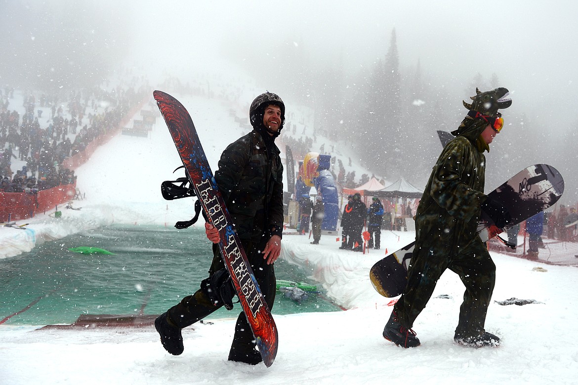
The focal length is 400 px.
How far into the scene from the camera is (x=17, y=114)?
31359mm

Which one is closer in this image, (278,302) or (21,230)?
(278,302)

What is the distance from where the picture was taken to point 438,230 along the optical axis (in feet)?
9.32

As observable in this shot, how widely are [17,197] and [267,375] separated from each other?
15444mm

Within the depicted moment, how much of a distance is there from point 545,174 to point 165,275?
8.66m

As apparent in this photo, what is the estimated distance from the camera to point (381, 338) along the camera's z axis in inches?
135

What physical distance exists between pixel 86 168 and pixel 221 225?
3549 centimetres

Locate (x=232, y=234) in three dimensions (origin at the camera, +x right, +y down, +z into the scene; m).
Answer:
(-0.36, 0.27, 2.61)

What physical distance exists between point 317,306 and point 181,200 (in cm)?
2971

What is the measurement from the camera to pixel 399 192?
24172 millimetres

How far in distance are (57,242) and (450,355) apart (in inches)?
577

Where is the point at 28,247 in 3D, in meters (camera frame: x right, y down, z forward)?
(-7.90, 1.66, 12.15)

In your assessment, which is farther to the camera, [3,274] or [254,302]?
[3,274]

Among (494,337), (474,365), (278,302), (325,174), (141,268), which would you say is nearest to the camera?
(474,365)

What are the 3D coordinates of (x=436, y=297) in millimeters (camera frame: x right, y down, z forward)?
(1920, 1363, 5219)

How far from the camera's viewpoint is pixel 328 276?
10359 mm

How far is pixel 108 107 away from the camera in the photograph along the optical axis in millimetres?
53781

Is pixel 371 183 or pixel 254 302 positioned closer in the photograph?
pixel 254 302

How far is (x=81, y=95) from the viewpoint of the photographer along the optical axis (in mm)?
60062

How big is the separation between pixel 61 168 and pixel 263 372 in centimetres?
2639

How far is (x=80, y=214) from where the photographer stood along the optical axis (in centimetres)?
2031

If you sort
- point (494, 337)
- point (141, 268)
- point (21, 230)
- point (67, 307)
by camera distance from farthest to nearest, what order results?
point (21, 230) > point (141, 268) > point (67, 307) > point (494, 337)

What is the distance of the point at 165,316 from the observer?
2.77 meters
